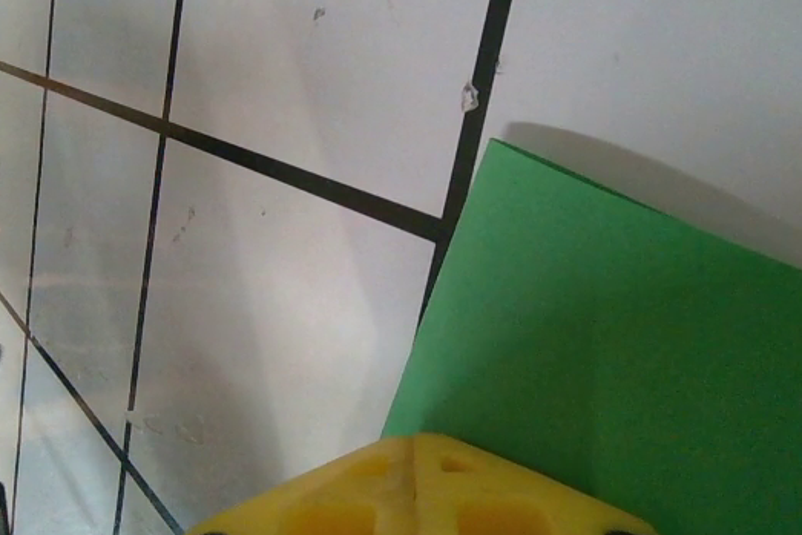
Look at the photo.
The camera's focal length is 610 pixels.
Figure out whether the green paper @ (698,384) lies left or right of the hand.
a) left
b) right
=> b)
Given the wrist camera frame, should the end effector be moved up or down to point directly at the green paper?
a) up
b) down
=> a)
